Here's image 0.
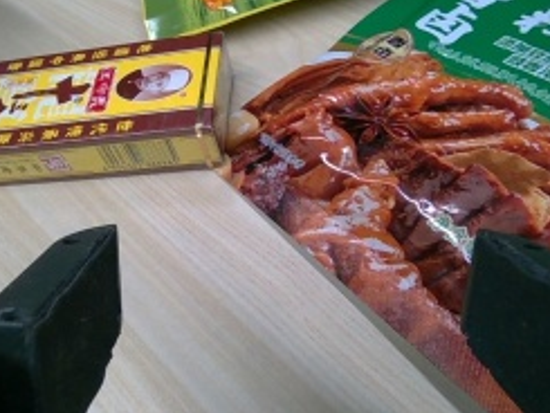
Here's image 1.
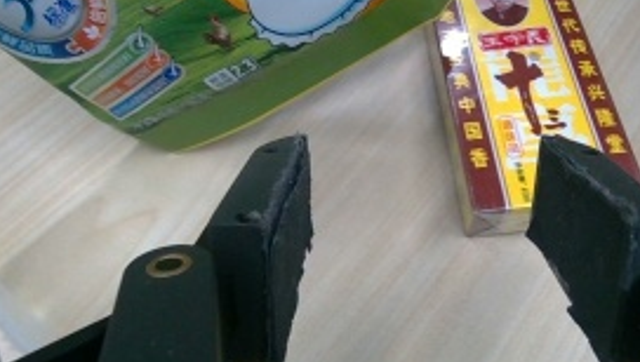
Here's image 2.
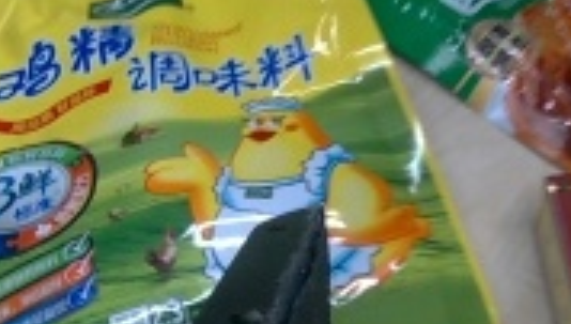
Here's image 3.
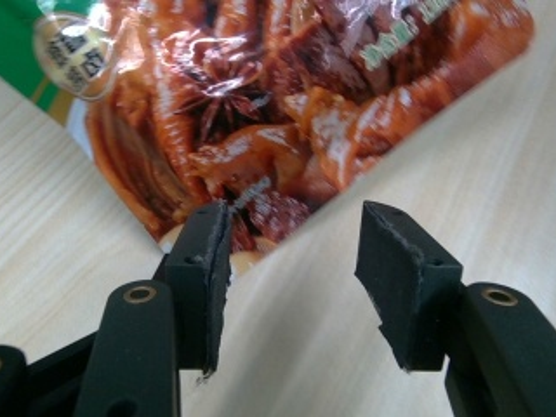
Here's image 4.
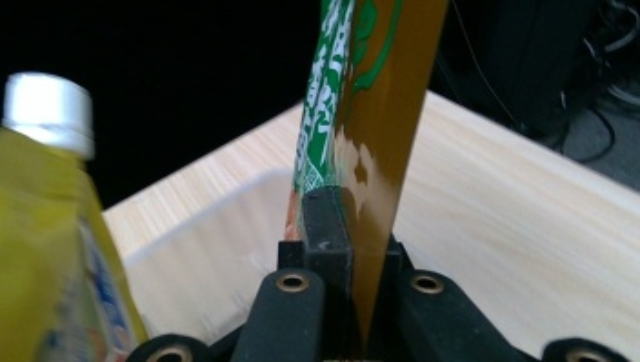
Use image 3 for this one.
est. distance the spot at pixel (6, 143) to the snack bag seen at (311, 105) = 0.148 m
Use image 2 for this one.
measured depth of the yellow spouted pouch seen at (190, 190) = 0.197 m
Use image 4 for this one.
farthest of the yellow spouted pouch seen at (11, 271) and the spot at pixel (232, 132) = the spot at pixel (232, 132)
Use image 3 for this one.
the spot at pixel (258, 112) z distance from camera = 0.133 m
